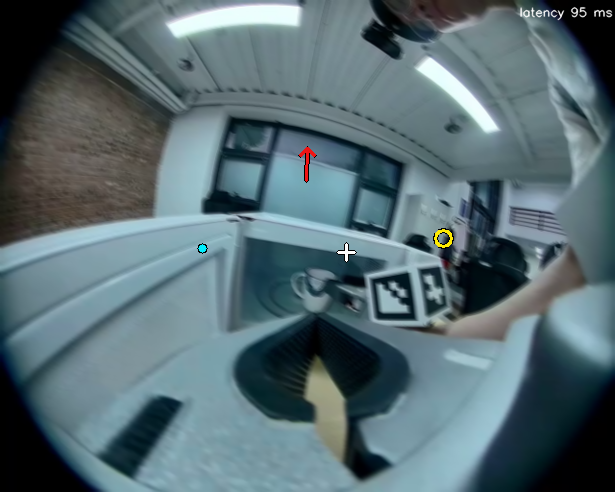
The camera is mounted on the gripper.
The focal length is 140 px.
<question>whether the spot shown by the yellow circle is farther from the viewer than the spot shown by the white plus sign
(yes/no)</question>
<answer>Yes</answer>
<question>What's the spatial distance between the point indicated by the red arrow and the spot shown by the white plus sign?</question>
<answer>~8.4 ft</answer>
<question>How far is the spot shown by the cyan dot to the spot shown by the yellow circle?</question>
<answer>~11.0 ft</answer>
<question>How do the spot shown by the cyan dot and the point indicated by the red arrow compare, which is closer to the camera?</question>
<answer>The spot shown by the cyan dot</answer>
